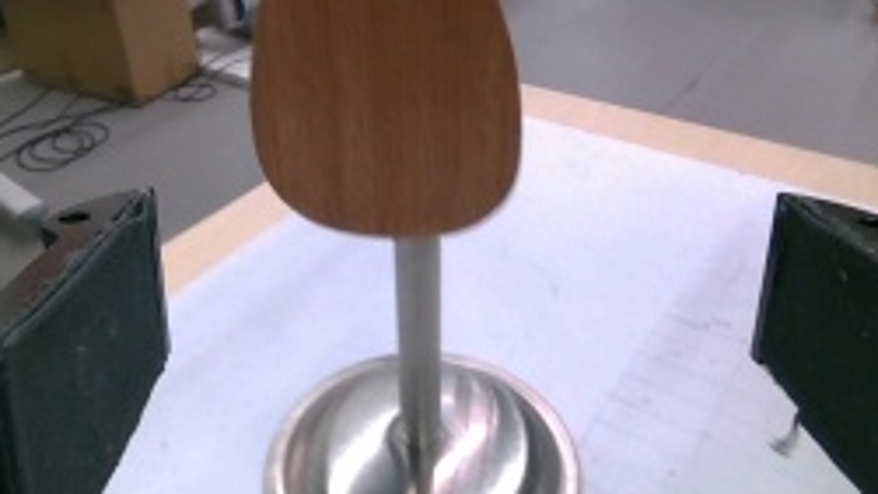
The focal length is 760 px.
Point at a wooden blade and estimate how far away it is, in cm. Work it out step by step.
Location: (383, 68)
Edges: (260, 7), (498, 7)
Span in the image = 498 - 260 = 238 px
Real span: about 5.8 cm
Distance from the camera = focal length * real span / span in the image = 760 * 5.8 / 238 = 18.5 cm
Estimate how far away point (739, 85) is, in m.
2.298
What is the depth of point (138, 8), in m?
2.182
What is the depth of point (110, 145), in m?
2.071
